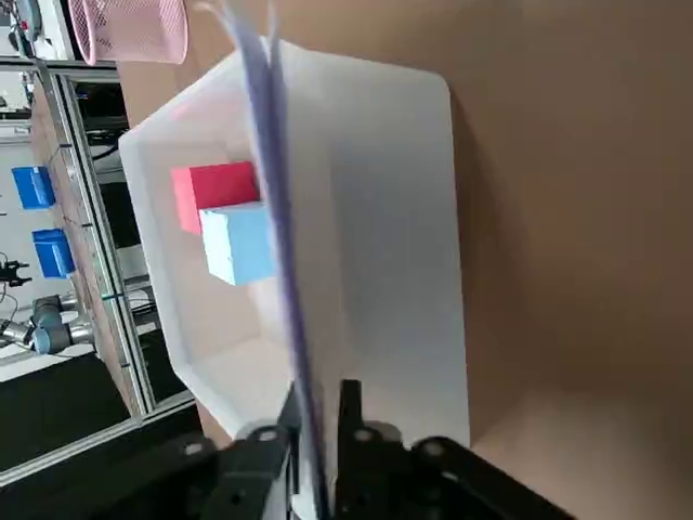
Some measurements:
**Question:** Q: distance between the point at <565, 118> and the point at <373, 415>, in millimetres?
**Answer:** 153 millimetres

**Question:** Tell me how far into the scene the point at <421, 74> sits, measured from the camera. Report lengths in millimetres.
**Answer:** 198 millimetres

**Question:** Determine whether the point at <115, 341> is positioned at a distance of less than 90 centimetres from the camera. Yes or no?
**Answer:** No

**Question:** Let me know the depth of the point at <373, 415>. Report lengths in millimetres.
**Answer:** 197 millimetres

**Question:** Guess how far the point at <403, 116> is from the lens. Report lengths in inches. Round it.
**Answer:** 7 inches

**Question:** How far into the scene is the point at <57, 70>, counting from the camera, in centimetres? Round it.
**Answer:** 121 centimetres

